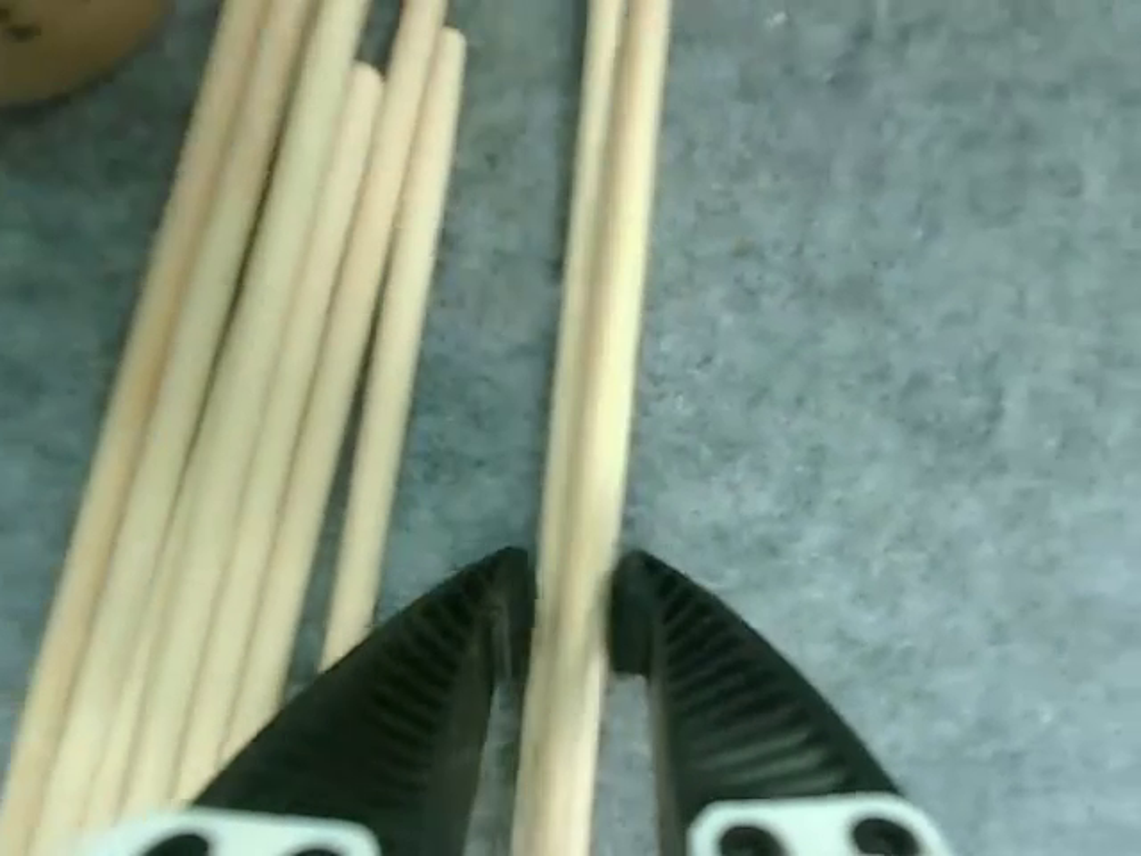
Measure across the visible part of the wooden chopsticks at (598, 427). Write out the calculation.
Physical size ≈ 1.2 cm
Opposite edges: (549, 423), (629, 431)
Size in pixels = √((629 − 549)² + (431 − 423)²) = 80 px
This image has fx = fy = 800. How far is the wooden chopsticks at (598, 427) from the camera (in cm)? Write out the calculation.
Depth = focal length × physical size ÷ size in pixels = 800 × 1.2 ÷ 80 = 12.0 cm
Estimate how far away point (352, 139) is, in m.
0.111
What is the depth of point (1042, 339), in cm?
12.4
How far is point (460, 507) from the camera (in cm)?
11.8
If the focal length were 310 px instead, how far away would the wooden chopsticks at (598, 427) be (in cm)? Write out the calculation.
Depth = focal length × physical size ÷ size in pixels = 310 × 1.2 ÷ 80 = 4.7 cm
